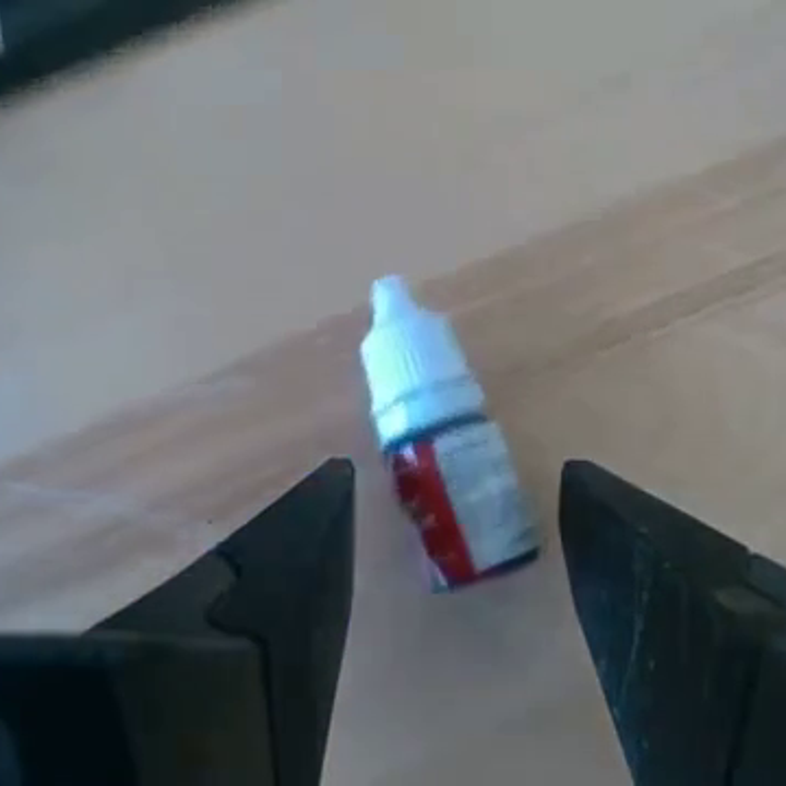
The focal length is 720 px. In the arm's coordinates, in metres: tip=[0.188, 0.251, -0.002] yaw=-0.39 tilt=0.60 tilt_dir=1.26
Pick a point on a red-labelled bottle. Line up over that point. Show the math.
Red-labelled bottle: at (437, 446)
Going straight down, the gripper lands at: (454, 512)
Error right in the image ≈ -0.002 m
Error up in the image ≈ 0.009 m
Image right, in the arm's axes = (cos(yaw), sin(yaw)) = (cos(-0.39), sin(-0.39)) = (0.925, -0.380)
Image up, in the arm's axes = (-sin(yaw), cos(yaw)) = (0.380, 0.925)
Move = error right * image right + error up * image up = -0.002 * (0.925, -0.380) + 0.009 * (0.380, 0.925) = (0.002, 0.009) m
Target = tip + move = (0.188, 0.251) + (0.002, 0.009) = (0.190, 0.260) m
Length of the move = sqrt(0.002^2 + 0.009^2) = 0.009 m
Lined up before moving (within 0.02 m)? 0.009 < 0.02, so yes
